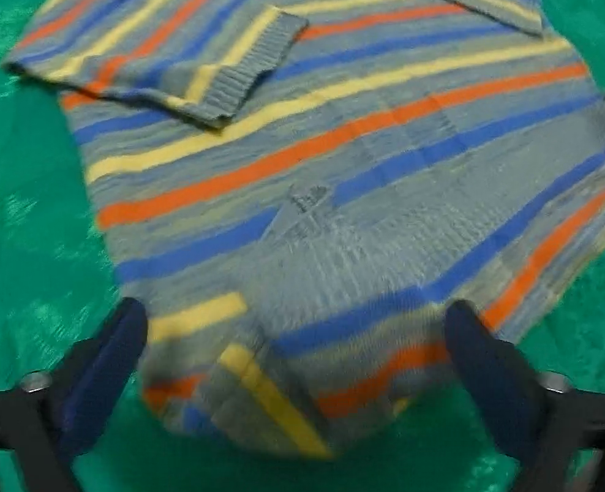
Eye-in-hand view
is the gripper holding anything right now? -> no, its fingers are open
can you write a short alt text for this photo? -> a striped knit garment lies crumpled on a shiny green surface in front of a dark two-fingered gripper.
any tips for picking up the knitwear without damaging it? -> grip a thick fold gently and lift slowly so the knit doesn't snag or stretch.
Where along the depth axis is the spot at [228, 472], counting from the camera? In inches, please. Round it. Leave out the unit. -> 4
